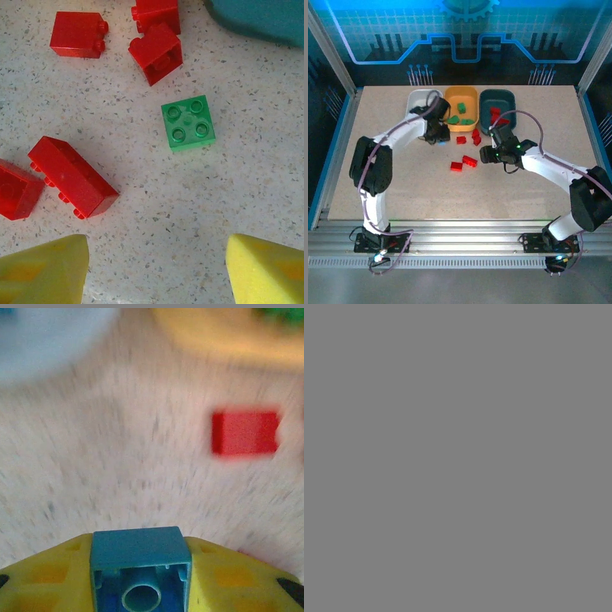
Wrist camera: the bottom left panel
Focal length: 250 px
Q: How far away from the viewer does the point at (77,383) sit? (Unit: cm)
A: 14.5 cm
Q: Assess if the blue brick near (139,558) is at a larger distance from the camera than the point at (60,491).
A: no
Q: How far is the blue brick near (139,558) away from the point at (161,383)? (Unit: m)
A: 0.114 m
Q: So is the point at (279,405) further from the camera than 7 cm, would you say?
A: yes
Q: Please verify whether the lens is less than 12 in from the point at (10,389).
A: yes
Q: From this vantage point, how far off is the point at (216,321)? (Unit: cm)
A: 15.1 cm
